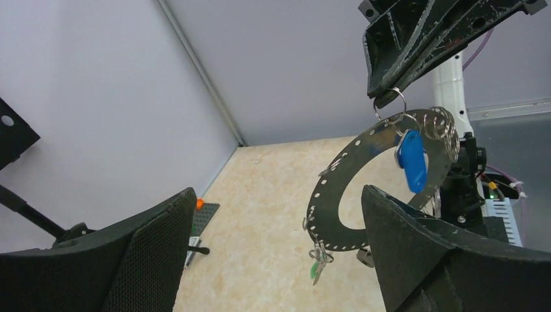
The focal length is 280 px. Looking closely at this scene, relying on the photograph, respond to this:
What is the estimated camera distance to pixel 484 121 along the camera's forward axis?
731 millimetres

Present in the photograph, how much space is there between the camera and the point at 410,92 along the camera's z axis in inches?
31.86

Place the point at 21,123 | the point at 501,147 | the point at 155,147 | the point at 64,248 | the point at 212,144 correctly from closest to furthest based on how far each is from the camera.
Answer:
the point at 64,248, the point at 21,123, the point at 501,147, the point at 155,147, the point at 212,144

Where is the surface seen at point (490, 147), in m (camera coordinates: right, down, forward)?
(0.499, -0.019, 0.657)

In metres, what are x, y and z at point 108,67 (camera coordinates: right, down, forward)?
(-0.468, -0.240, 0.757)

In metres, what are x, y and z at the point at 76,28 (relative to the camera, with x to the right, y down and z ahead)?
(-0.510, -0.318, 0.695)

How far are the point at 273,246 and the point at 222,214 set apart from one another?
0.767ft

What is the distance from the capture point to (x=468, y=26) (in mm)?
175

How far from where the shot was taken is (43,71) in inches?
24.94

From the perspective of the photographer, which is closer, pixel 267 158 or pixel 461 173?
pixel 461 173

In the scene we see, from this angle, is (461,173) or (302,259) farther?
(302,259)

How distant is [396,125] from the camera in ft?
0.598

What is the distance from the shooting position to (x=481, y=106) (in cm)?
76.0

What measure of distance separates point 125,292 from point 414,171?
170mm

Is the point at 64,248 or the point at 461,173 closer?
the point at 64,248

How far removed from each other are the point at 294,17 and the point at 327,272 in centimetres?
66.8

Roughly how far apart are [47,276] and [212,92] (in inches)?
41.77

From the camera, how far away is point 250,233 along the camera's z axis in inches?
29.43

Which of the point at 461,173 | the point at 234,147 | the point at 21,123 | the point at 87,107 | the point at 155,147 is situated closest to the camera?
the point at 461,173

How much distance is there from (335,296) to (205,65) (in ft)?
2.800

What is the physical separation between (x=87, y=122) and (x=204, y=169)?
1.345 feet

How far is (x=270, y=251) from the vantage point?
2.214ft

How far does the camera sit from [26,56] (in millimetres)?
609
